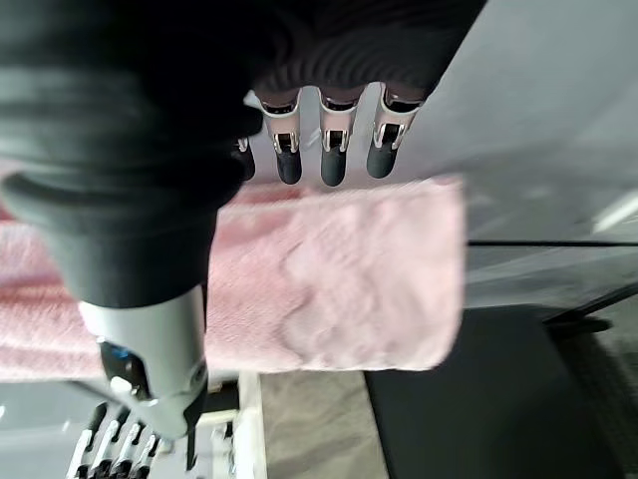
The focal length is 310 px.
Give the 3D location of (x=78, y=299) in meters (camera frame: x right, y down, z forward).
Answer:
(-0.048, 0.010, 0.068)

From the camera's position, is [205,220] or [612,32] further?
[612,32]

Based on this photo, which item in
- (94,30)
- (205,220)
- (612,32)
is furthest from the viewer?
(612,32)

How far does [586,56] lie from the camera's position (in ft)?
0.499

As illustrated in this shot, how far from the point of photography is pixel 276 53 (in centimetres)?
6.5

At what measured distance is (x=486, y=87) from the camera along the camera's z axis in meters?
0.165

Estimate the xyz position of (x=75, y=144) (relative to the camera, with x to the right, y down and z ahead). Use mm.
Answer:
(-36, -17, 50)

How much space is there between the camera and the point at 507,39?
0.462 ft

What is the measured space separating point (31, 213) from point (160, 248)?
0.071 feet

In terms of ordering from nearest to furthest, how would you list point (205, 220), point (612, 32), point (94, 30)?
point (94, 30) → point (205, 220) → point (612, 32)

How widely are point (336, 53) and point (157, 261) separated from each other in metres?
0.062

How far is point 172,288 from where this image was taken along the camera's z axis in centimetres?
6.8

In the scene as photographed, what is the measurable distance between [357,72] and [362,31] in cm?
1.5

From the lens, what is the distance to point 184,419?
89 mm

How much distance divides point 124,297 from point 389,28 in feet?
0.257

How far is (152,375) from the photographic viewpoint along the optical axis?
75mm

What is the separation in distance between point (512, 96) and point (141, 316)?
0.679ft

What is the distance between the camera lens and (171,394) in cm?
8.1

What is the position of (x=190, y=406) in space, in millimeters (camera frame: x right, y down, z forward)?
(-31, 42, 87)

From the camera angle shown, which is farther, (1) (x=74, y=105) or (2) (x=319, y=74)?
(2) (x=319, y=74)

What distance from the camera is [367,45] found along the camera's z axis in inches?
2.81

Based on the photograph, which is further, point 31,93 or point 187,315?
point 187,315

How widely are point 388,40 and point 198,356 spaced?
0.291 feet
